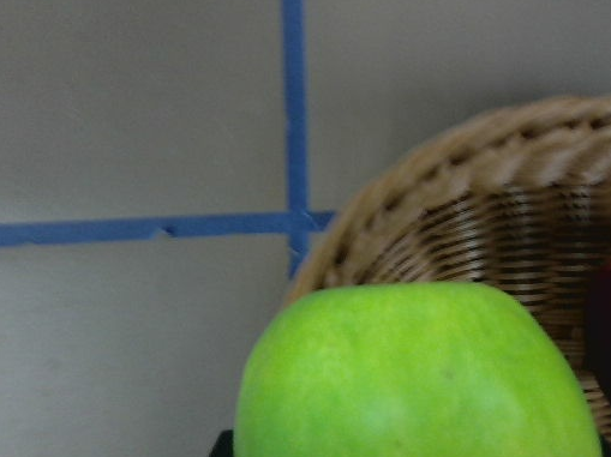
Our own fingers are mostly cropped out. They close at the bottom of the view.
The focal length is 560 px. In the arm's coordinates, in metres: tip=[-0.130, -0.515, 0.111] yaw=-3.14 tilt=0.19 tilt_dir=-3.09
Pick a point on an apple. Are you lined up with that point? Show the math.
Apple: at (403, 406)
Going straight down, the gripper lands at: (403, 444)
Error right in the image ≈ -0.006 m
Error up in the image ≈ 0.022 m
Image right, in the arm's axes = (cos(yaw), sin(yaw)) = (cos(-3.14), sin(-3.14)) = (-1.000, -0.002)
Image up, in the arm's axes = (-sin(yaw), cos(yaw)) = (0.002, -1.000)
Move = error right × image right + error up × image up = -0.006 × (-1.000, -0.002) + 0.022 × (0.002, -1.000) = (0.006, -0.022) m
New position = tip + move = (-0.130, -0.515) + (0.006, -0.022) = (-0.124, -0.537) m
Length of the move = √(0.006² + (-0.022)²) = 0.023 m
Lined up (within 0.02 m)? 0.023 ≥ 0.02, so no
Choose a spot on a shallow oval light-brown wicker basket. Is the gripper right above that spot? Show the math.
Shallow oval light-brown wicker basket: at (516, 200)
Going straight down, the gripper lands at: (403, 444)
Error right in the image ≈ 0.078 m
Error up in the image ≈ 0.066 m
Image right, in the arm's axes = (cos(yaw), sin(yaw)) = (cos(-3.14), sin(-3.14)) = (-1.000, -0.002)
Image up, in the arm's axes = (-sin(yaw), cos(yaw)) = (0.002, -1.000)
Move = error right × image right + error up × image up = 0.078 × (-1.000, -0.002) + 0.066 × (0.002, -1.000) = (-0.078, -0.066) m
New position = tip + move = (-0.130, -0.515) + (-0.078, -0.066) = (-0.208, -0.581) m
Length of the move = √((-0.078)² + (-0.066)²) = 0.102 m
Lined up (within 0.02 m)? 0.102 ≥ 0.02, so no
